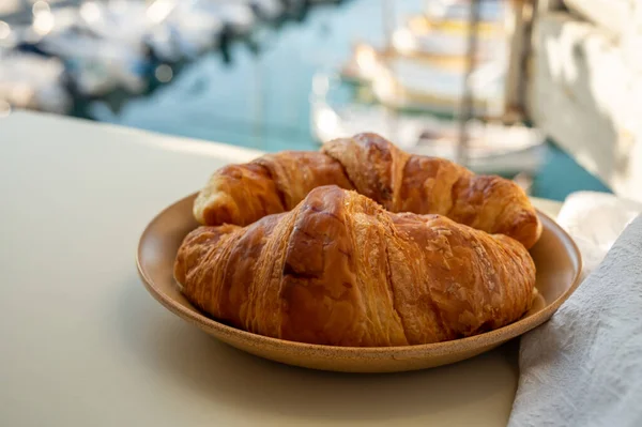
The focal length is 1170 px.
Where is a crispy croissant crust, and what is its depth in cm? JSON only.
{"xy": [354, 275], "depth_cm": 50.5}
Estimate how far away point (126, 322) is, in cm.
58.9
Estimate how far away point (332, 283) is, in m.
0.504
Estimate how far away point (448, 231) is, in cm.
52.7
